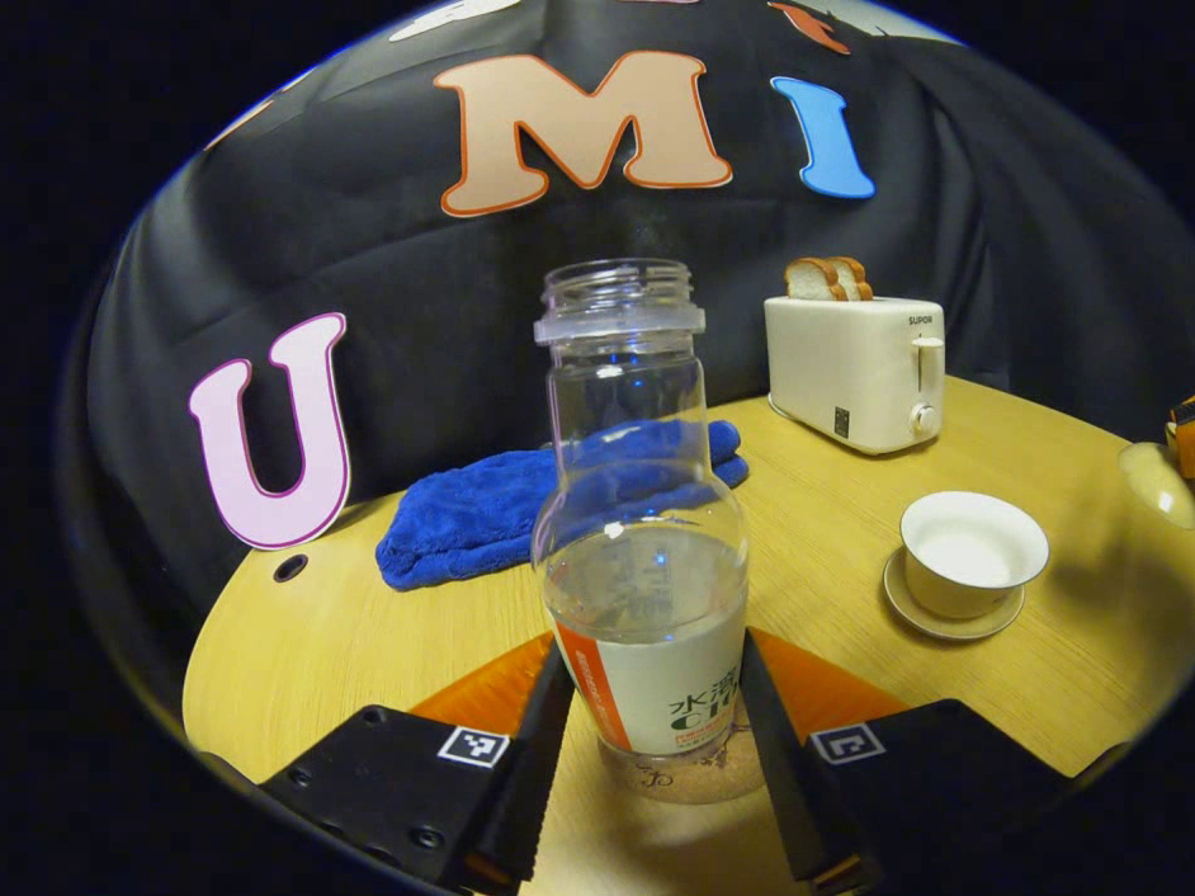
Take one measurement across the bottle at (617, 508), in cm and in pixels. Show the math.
Physical span ≈ 4.7 cm
Edges: (542, 508), (738, 508)
Apparent span = 738 − 542 = 196 px
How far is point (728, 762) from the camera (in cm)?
12.0
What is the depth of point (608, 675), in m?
0.09
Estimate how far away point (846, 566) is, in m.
0.22
